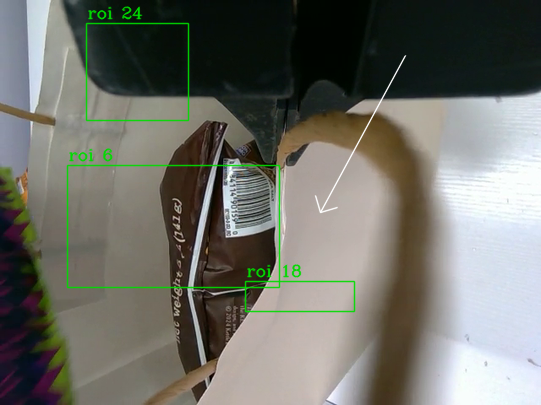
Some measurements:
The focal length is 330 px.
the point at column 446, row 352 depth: 33.9cm
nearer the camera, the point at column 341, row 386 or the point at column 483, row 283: the point at column 483, row 283
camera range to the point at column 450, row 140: 32.4cm
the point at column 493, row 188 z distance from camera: 30.8cm
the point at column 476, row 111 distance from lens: 31.1cm
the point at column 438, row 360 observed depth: 34.4cm
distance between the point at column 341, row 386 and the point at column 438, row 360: 12.4cm
